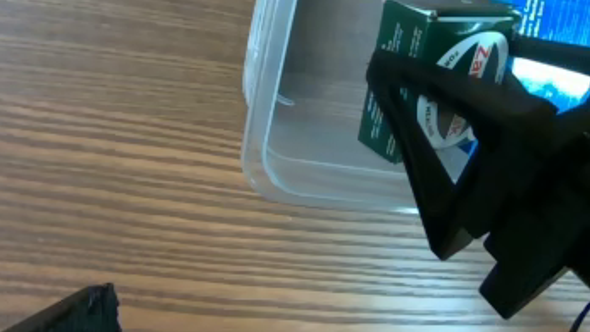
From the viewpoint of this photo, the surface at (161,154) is 30.4 cm away.
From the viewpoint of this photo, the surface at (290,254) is 34.3 cm away.
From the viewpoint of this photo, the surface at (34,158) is 29.2 cm away.
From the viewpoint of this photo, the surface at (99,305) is 9.7 cm away.
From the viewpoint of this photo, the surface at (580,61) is 20.3 cm away.
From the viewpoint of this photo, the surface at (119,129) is 29.5 cm away.
